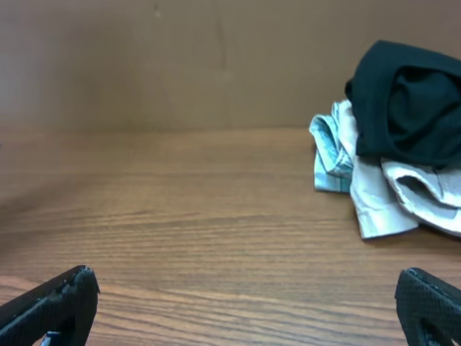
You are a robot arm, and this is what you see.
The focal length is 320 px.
### tool tip to the black T-shirt at (446, 100), distance please
[centimeters] Roughly is fine. Say it as you would aloud.
Thirty-four centimetres

